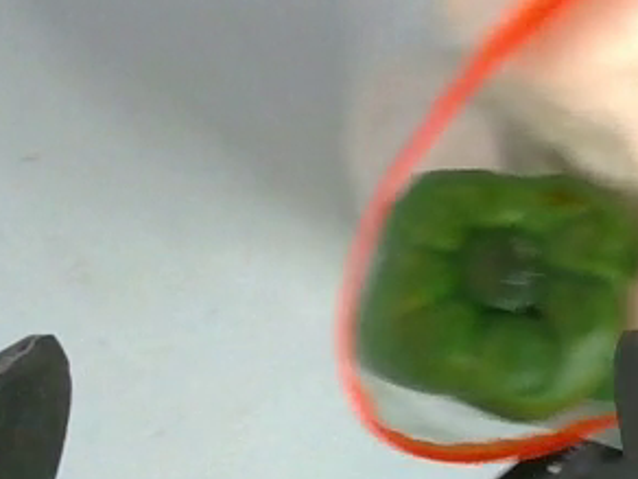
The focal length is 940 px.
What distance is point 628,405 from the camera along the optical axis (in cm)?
14.1

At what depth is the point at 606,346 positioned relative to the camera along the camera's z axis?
0.250m

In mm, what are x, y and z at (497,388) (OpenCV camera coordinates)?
(47, 39, 244)

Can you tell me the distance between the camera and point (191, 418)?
416 mm

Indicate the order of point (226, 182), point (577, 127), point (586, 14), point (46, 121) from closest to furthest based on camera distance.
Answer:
1. point (586, 14)
2. point (577, 127)
3. point (46, 121)
4. point (226, 182)

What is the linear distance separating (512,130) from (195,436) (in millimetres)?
230

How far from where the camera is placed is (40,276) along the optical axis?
0.399 meters

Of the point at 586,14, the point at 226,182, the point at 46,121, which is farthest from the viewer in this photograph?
the point at 226,182

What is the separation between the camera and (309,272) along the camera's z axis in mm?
449

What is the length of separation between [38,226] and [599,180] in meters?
0.246

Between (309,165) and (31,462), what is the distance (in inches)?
13.17

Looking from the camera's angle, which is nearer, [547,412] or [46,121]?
[547,412]

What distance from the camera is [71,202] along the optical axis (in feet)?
1.341

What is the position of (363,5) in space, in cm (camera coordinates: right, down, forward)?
(2.3, -12.0, 48.4)

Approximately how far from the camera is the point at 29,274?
0.398 meters

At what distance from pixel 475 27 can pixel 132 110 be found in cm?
23.5

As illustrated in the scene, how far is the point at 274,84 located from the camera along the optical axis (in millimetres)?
457

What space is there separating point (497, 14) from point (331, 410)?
265 mm

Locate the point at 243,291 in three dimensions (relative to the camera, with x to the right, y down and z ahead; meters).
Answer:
(-0.034, 0.024, 0.434)

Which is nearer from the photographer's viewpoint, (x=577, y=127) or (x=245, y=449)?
(x=577, y=127)

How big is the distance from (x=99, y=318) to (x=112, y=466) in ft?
0.206

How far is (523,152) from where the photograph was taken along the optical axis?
254mm

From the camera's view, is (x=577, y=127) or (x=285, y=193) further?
(x=285, y=193)
